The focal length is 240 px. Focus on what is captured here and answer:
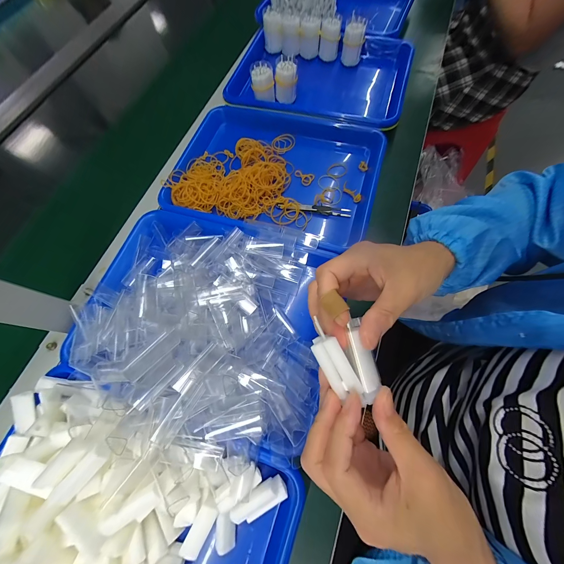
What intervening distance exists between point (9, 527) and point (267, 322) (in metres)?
0.286

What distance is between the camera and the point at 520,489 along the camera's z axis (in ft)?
0.558

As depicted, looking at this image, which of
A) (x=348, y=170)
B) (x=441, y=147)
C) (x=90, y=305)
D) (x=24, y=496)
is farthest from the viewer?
(x=441, y=147)

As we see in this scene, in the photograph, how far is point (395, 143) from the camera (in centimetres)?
42.4

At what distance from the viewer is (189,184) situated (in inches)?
15.11

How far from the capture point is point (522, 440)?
181 mm

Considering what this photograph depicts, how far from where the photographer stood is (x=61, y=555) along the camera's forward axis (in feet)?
0.673

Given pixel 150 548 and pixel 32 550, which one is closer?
pixel 32 550

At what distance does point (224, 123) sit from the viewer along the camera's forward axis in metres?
0.457

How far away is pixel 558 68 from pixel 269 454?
218.6 centimetres

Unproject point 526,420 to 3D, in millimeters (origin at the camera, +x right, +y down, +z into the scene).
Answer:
(186, 106, 182)

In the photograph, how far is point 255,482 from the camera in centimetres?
23.8

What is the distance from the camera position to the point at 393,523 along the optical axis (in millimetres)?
148

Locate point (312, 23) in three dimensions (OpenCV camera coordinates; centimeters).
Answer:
(5.8, -49.5, 45.7)

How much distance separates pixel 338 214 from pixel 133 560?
0.453 m

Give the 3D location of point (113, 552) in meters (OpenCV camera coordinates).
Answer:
(-0.148, 0.238, 0.209)

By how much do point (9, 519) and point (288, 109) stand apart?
2.009 feet

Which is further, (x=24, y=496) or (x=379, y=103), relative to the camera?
(x=379, y=103)

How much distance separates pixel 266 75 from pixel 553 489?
0.586 metres

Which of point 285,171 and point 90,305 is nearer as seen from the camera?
point 90,305

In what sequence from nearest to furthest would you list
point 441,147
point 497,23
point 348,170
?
point 348,170
point 497,23
point 441,147

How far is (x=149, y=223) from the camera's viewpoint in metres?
0.367

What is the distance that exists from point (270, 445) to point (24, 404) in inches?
11.07
